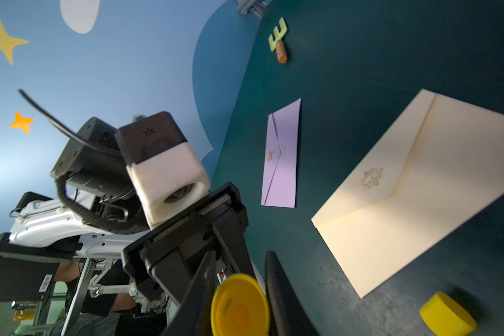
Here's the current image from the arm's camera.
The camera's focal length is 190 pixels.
Knock the cream envelope near column 429, row 176 into the purple envelope near column 278, row 191: which way does the purple envelope near column 278, row 191 go on camera, right or left?
Left.

If the camera were focused on the yellow cap near column 447, row 319, would switching to the purple envelope near column 278, row 191 mean focusing farther away?
Yes.

In top-left-origin pixel coordinates, is the y of the yellow cap near column 447, row 319 minus the y of the purple envelope near column 278, row 191 positive or negative?
Positive.

After exchanging the positions of the purple envelope near column 278, row 191 and the cream envelope near column 429, row 176, would the camera see the cream envelope near column 429, row 176 as the nearer of the two?
No.

A crop window is centered on the purple envelope near column 278, row 191. To re-center it on the yellow cap near column 447, row 319, which way should it slide, left or right?
Right.

